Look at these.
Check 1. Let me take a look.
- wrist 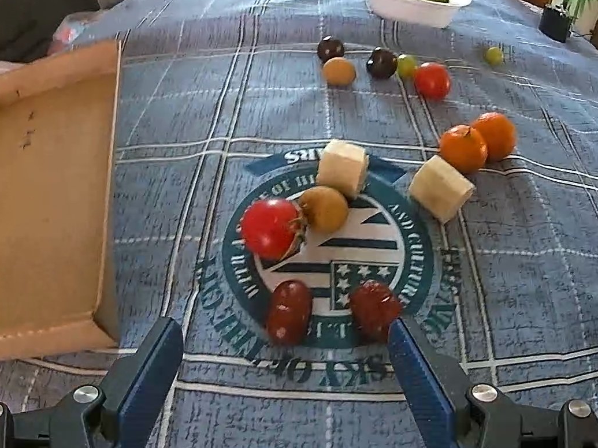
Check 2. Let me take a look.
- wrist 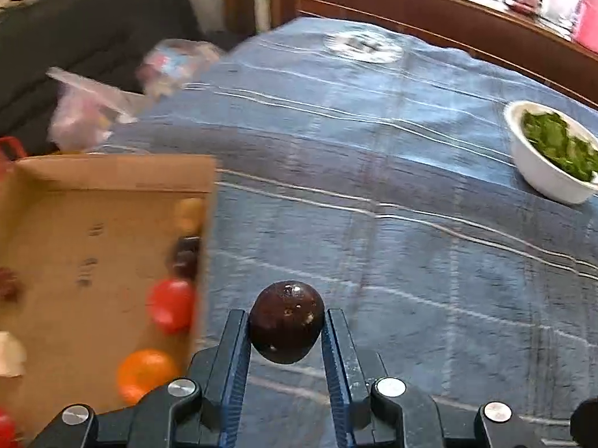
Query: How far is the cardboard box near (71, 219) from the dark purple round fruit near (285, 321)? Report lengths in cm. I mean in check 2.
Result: around 24.8 cm
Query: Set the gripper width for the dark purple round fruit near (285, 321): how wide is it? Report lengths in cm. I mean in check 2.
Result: around 2.4 cm
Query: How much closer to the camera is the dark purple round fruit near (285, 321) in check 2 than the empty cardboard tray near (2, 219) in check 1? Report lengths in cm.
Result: 9.1 cm
